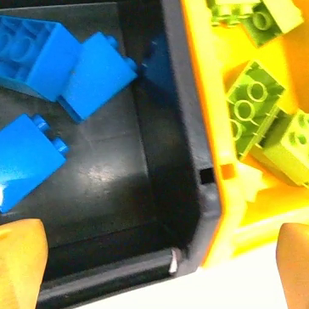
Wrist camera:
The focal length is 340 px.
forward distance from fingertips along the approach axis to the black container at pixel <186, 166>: 5.1 cm
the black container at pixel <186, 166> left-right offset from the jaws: 1.1 cm to the right
